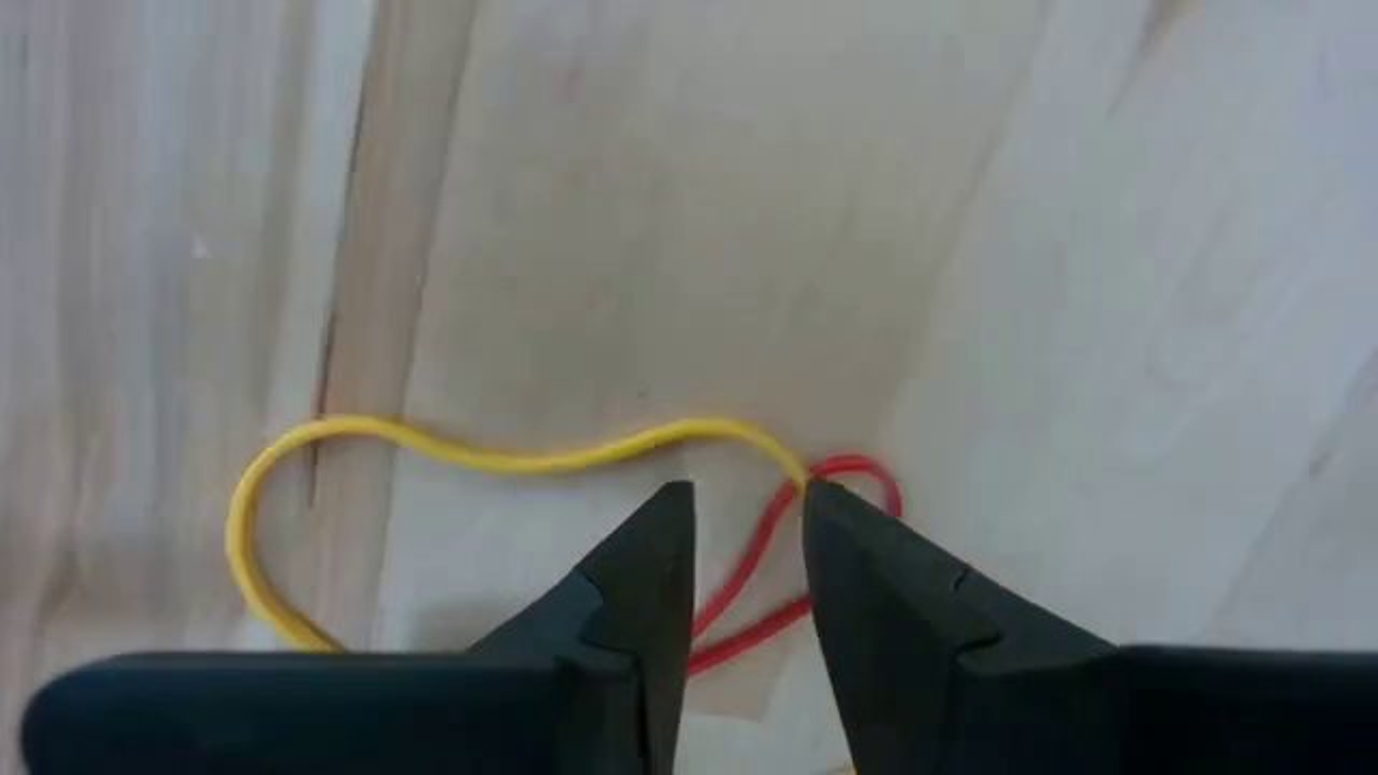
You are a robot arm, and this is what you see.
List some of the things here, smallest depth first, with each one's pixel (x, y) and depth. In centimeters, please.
- yellow rubber band: [257, 590], 11.3 cm
- red rubber band: [718, 653], 13.2 cm

